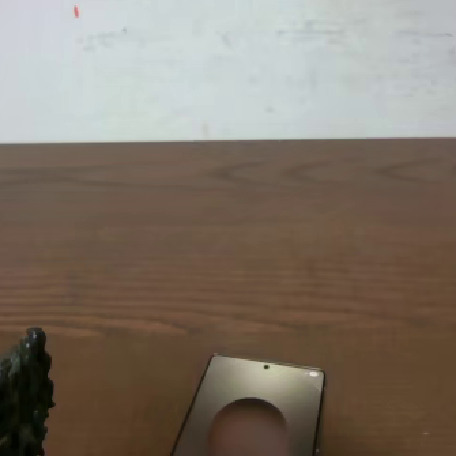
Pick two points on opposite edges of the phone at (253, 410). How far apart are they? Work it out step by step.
Physical size: about 7.5 cm
Endpoints: (191, 404), (319, 418)
Apparent size = sqrt((319 - 191)^2 + (418 - 404)^2) = 129 px
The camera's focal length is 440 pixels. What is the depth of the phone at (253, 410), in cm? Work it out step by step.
Depth = focal length * physical size / apparent size = 440 * 7.5 / 129 = 25.6 cm
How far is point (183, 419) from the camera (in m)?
0.259
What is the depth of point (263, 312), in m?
0.335
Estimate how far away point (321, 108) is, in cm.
60.3
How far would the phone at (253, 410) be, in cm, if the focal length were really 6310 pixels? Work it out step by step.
Depth = focal length * physical size / apparent size = 6310 * 7.5 / 129 = 366.9 cm
